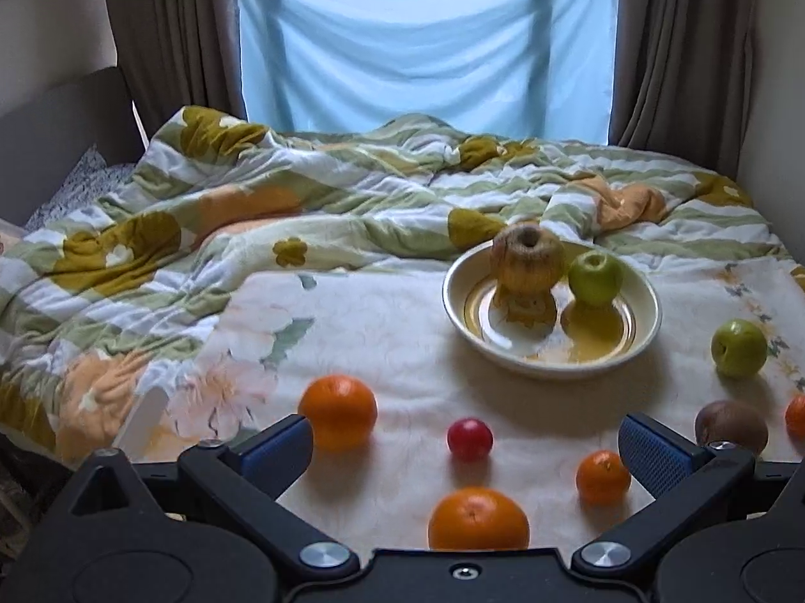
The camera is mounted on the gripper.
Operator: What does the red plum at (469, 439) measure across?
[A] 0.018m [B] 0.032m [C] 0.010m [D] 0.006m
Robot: [B]
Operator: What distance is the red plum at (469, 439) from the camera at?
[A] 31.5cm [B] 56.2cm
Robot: [A]
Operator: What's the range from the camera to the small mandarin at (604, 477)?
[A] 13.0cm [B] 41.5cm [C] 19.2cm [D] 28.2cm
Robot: [D]
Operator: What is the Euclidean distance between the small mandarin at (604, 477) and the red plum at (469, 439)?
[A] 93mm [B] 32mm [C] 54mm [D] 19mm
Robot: [A]
